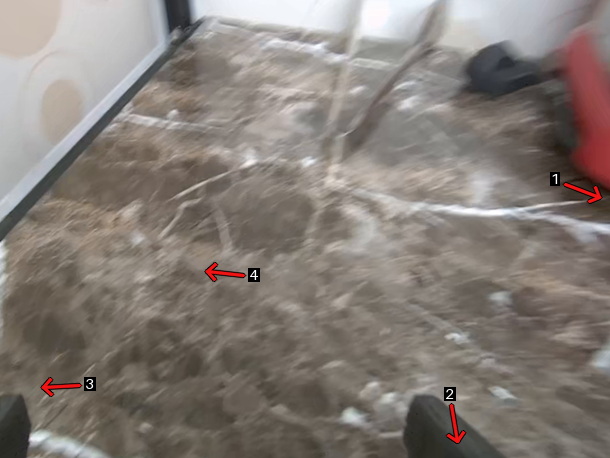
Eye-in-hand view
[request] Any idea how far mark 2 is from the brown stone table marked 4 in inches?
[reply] 6.4
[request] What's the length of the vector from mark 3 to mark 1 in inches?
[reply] 13.7
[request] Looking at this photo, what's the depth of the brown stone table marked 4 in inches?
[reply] 8.9
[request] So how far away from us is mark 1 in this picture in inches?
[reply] 11.7
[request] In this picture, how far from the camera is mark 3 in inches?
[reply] 6.8
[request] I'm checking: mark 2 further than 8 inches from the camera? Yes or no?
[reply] no
